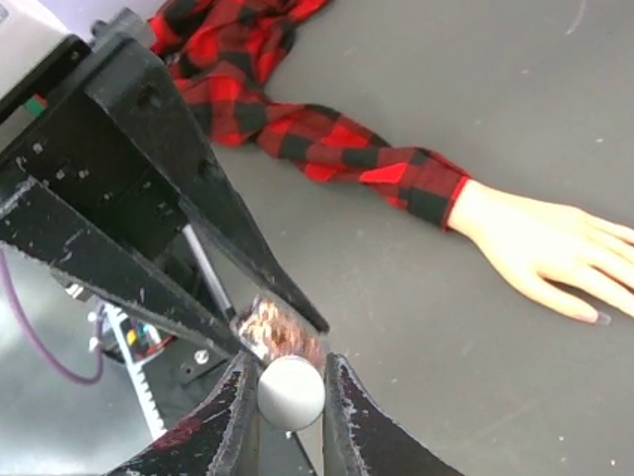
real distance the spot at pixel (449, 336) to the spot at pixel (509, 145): 19.4 cm
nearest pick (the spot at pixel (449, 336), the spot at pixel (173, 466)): the spot at pixel (173, 466)
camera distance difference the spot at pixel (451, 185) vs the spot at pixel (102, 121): 33.5 cm
